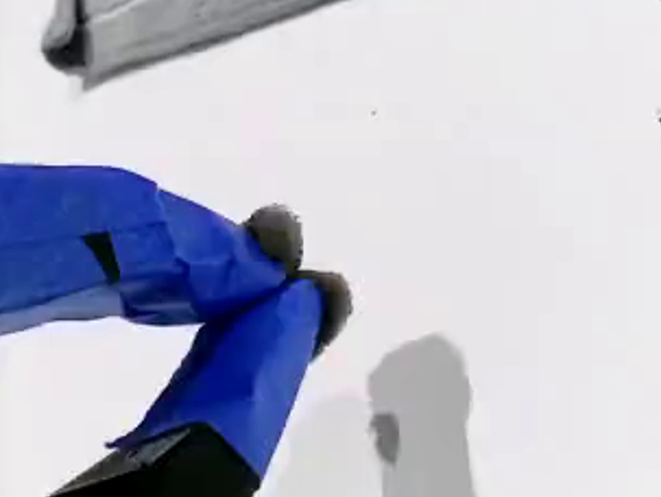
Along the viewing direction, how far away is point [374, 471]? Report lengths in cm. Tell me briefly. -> Looks like 15.9 centimeters.
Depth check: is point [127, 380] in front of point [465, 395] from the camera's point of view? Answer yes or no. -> no
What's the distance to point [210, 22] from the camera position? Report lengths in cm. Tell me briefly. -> It's roughly 24.0 centimeters from the lens.
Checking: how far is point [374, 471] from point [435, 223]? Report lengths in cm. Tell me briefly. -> Approximately 4.1 centimeters.
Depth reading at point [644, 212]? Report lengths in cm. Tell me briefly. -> About 13.3 centimeters from the camera.
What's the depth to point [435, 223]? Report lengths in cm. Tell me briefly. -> Maybe 16.3 centimeters.
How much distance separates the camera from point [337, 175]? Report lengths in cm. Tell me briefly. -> Point [337, 175] sits about 18.7 centimeters away.
